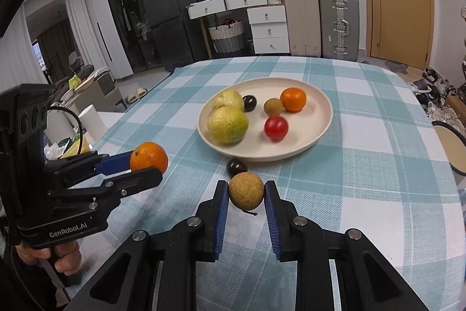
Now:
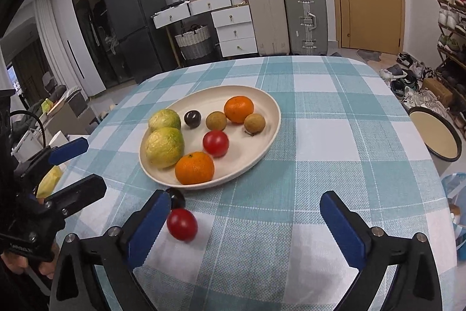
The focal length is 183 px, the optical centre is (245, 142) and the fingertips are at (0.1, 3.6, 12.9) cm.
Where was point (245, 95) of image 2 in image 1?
[298, 87]
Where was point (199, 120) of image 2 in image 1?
[254, 104]
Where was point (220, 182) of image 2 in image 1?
[281, 157]
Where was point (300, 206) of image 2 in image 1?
[348, 183]
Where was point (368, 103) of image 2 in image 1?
[399, 109]
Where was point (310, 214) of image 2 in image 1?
[356, 190]
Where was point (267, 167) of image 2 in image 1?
[319, 150]
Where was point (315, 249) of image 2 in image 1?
[362, 219]
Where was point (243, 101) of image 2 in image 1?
[298, 92]
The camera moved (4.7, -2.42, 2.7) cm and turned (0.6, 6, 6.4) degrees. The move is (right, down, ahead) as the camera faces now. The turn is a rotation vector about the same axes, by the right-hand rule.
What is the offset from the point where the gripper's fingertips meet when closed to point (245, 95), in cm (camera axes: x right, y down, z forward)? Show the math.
In image 1: (298, 87)
Lens distortion: too large to triangulate
Depth by eye ≈ 28.0 cm
Right of the camera ≈ 0.0 cm
Down from the camera ≈ -7.4 cm
Offset = (right, down, depth) − fingertips = (0.0, -7.4, 28.0) − (0.1, 3.6, 12.9) = (-0.1, -11.0, 15.1) cm
Is that point where the fingertips would close? no
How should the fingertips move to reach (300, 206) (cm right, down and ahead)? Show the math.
In image 1: (348, 183)
Lens distortion: significant, but it mostly cancels in the depth
Without the rotation = (348, 183) rotated by (-0.6, -6, -6.4) degrees = (328, 173)
Shift in y = 173 − 206 = -33 px
Pixels from centre = 173 − 142 = 31 px
Depth = (focal length × move down − pixels from centre × move ahead) ÷ shift = (183 × (-2.42) − 31 × 2.7) ÷ (-33) = (-442.86 − 83.7) ÷ (-33) = -526.56 ÷ (-33) = 16.0 cm
Right of the camera ≈ 5.2 cm
Down from the camera ≈ 6.1 cm
Offset = (right, down, depth) − fingertips = (5.2, 6.1, 16.0) − (0.1, 3.6, 12.9) = (5.1, 2.5, 3.1) cm
Is that point where the fingertips would close? no
